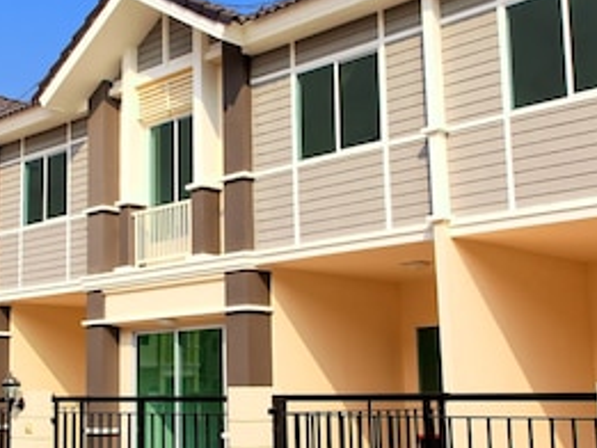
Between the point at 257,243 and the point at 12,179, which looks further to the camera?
the point at 12,179

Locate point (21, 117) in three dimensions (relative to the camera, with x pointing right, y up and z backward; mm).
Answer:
(-5390, 2078, -18395)

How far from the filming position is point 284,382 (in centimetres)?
1451

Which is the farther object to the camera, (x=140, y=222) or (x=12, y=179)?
(x=12, y=179)

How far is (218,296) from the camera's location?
14739 millimetres

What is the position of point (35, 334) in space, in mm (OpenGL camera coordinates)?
(-5366, -2261, -19177)

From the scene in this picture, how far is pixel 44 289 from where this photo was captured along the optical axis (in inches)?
700

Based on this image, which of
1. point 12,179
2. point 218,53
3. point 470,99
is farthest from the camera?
point 12,179

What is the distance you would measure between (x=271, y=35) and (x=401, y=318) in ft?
17.4

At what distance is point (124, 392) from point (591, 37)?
920cm

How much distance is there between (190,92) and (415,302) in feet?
16.9

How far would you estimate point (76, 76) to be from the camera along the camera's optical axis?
55.8 feet

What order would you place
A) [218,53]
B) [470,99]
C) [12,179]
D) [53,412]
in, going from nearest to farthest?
[53,412]
[470,99]
[218,53]
[12,179]

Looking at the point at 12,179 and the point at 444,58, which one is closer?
the point at 444,58

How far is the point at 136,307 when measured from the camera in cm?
1589

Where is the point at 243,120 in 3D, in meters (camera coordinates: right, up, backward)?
(-0.86, 1.60, -14.92)

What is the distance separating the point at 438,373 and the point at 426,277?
1.59m

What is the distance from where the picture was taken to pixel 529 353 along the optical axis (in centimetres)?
1344

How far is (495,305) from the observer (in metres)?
13.0

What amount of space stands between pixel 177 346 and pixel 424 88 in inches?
236

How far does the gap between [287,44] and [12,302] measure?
7.92 m

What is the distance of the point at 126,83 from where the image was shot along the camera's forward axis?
54.8ft

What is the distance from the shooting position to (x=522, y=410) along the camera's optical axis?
507 inches
